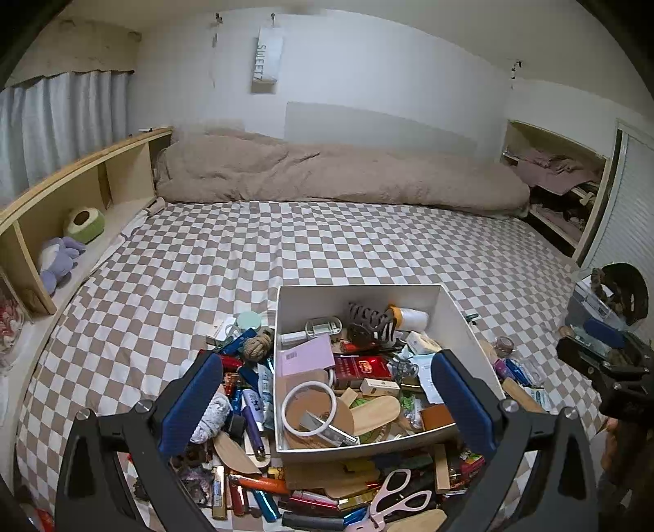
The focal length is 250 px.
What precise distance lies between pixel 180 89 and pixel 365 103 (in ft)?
3.09

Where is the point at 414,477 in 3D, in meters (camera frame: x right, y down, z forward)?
(0.125, 0.272, 0.253)

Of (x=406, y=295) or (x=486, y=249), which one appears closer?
(x=406, y=295)

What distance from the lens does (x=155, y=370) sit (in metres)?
0.35

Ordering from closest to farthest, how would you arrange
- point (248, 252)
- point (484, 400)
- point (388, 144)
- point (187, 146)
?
point (484, 400), point (248, 252), point (187, 146), point (388, 144)

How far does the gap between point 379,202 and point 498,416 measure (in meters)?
1.05

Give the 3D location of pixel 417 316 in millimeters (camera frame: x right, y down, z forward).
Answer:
(176, 67, 448)

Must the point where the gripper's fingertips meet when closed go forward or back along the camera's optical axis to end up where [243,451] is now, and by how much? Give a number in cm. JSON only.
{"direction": "forward", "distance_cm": 12.9}

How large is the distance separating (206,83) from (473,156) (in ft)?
5.16

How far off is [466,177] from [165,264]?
4.285ft

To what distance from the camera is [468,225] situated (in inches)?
38.69

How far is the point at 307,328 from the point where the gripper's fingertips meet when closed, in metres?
0.31

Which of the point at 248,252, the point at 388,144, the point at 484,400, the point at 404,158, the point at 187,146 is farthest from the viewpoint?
the point at 388,144

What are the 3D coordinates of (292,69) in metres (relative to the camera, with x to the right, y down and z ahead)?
(-0.152, -1.005, 0.873)

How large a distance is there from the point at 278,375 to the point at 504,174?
59.73 inches

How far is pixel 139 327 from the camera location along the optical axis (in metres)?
0.41

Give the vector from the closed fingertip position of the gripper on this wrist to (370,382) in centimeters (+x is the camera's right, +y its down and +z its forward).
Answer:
(6.6, 11.1, 20.8)

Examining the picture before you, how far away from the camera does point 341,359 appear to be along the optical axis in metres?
0.39

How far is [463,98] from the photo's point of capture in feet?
3.31

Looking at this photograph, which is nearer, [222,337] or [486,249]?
[222,337]

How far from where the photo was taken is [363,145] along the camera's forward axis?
1.17m

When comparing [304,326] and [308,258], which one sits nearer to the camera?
[304,326]

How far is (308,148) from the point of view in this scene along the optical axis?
3.293ft

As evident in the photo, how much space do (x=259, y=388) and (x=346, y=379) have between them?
0.12 meters

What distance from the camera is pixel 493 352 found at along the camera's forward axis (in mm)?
422

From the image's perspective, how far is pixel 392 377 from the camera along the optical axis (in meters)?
0.36

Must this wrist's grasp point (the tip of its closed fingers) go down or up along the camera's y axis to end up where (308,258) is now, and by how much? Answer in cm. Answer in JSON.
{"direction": "up", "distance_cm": 9.7}
